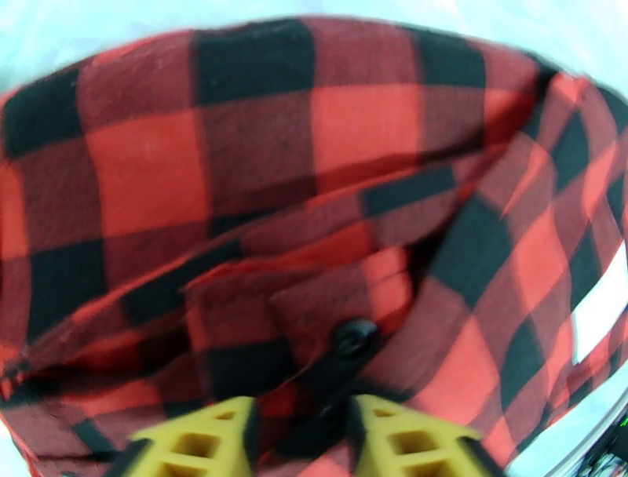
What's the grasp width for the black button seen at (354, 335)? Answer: 14 millimetres
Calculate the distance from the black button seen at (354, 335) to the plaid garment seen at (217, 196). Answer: 61 millimetres
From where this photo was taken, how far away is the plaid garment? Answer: 104 millimetres
